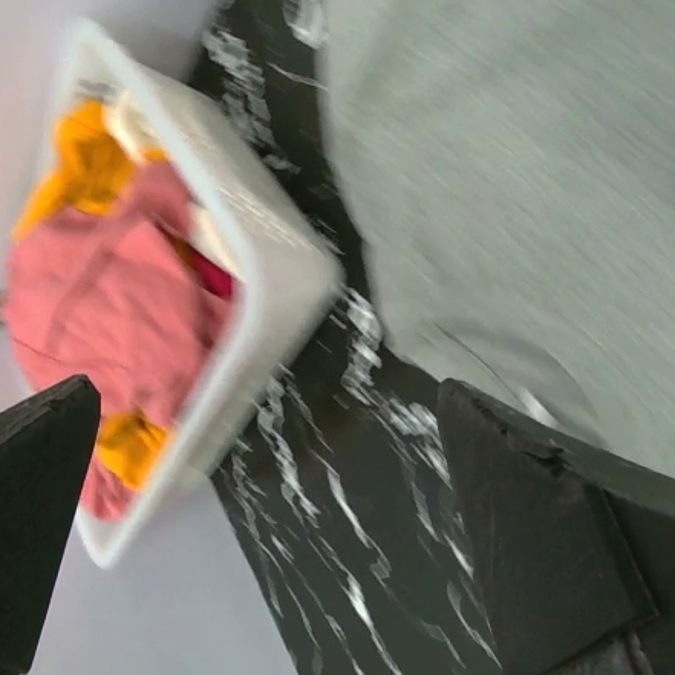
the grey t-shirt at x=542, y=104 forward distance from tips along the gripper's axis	16.0 cm.
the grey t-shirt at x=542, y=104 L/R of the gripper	Right.
